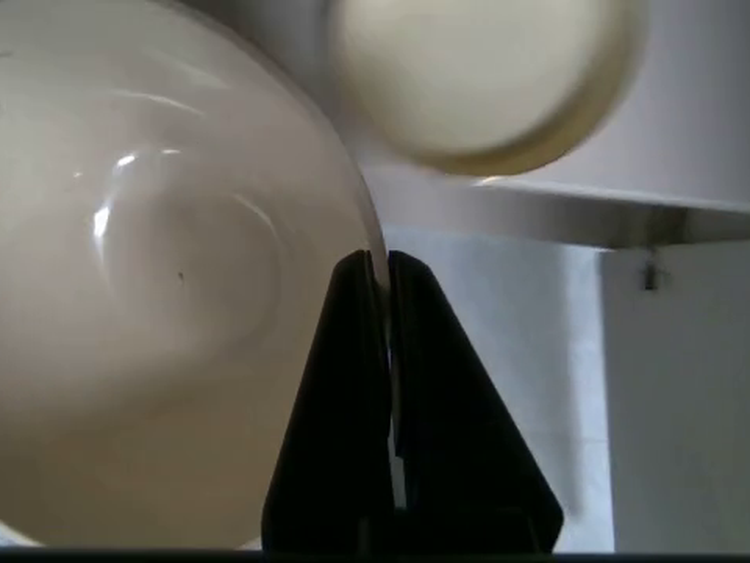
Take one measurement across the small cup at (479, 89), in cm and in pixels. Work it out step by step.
Real size ≈ 16.0 cm
Endpoints: (341, 89), (627, 89)
Size in pixels = 627 − 341 = 286 px
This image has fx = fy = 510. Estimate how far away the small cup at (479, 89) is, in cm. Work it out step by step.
Depth = focal length × real size / size in pixels = 510 × 16.0 / 286 = 28.5 cm
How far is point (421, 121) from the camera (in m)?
0.309
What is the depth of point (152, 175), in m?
0.178
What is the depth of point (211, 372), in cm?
18.5
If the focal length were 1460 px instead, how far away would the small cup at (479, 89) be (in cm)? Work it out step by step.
Depth = focal length × real size / size in pixels = 1460 × 16.0 / 286 = 81.7 cm
